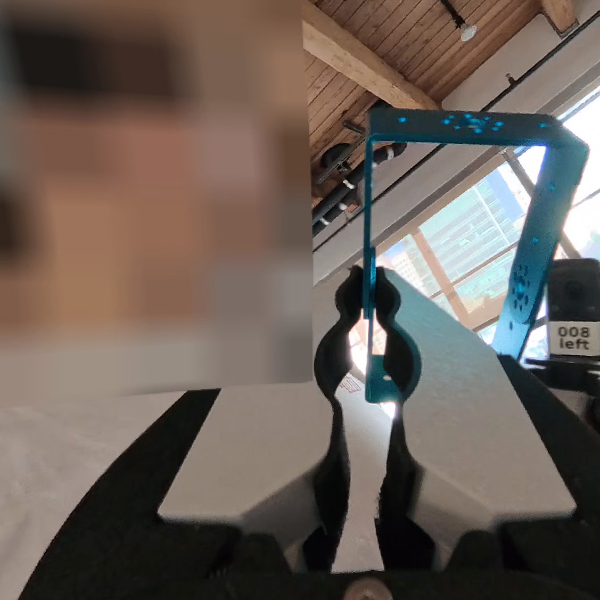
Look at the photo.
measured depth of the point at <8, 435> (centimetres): 30.5
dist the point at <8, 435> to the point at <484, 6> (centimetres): 390.8
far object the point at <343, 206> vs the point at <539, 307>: point at <343, 206>
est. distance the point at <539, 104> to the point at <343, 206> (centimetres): 192.0
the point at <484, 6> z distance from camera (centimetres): 304.1
